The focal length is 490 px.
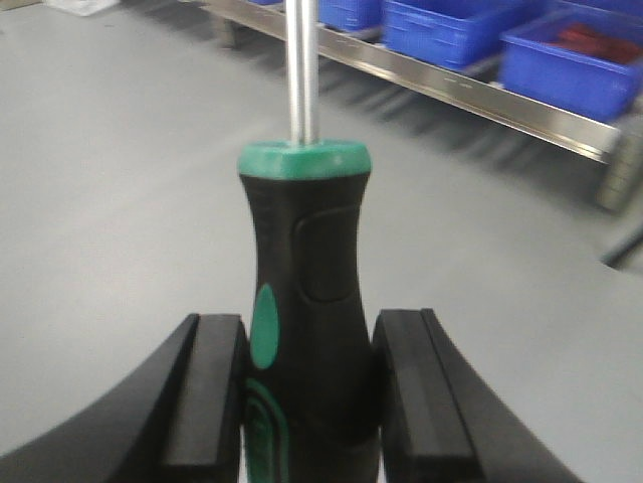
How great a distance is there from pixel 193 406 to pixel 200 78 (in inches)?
98.45

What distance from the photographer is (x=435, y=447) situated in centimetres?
8.0

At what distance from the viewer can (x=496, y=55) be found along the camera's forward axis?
5.568ft

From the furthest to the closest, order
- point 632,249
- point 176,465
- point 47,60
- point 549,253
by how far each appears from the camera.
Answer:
1. point 47,60
2. point 549,253
3. point 632,249
4. point 176,465

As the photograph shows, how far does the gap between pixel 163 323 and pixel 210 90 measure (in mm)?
1317

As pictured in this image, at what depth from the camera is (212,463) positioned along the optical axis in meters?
0.080

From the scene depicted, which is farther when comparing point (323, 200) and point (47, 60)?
point (47, 60)

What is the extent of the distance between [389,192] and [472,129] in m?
0.519

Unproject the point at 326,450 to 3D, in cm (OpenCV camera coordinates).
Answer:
(0.3, 5.1, 11.0)

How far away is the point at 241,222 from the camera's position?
5.428ft

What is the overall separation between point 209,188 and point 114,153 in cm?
49.0

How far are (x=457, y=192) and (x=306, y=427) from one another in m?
1.681

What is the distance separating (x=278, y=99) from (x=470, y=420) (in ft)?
7.377

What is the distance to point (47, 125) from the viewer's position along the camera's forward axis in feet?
7.151

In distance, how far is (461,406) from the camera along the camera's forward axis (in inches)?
3.47

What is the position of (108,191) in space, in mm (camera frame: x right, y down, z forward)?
(-736, -103, 1814)

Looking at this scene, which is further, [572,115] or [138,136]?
[138,136]

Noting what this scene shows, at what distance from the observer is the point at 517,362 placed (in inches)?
48.42

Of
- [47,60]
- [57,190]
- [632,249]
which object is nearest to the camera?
[632,249]

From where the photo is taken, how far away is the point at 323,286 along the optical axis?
0.105m

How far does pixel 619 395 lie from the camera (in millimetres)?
1154

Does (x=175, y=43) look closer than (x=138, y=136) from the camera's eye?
No

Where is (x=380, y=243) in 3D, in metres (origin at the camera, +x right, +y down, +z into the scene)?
(0.219, 0.072, 1.552)
